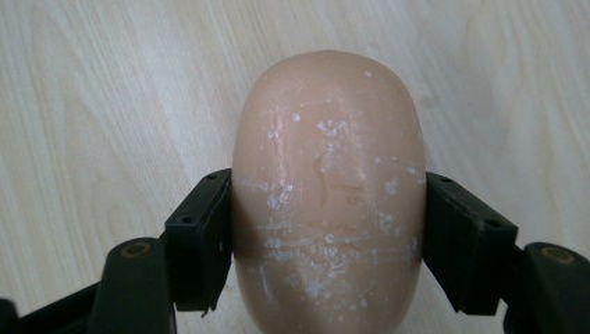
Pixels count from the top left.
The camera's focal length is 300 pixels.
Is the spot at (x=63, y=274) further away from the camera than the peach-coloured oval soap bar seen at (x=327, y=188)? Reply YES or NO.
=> YES.
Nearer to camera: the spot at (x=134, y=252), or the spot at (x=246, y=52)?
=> spot at (x=134, y=252)
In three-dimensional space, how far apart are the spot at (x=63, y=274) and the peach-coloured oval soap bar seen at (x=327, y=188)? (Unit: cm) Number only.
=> 13.0
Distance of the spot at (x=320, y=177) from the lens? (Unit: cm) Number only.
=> 7.2
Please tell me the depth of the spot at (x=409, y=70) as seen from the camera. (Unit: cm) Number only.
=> 13.0
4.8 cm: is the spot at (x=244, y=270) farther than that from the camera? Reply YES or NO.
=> YES.
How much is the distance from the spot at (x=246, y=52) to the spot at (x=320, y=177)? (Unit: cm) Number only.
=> 8.4
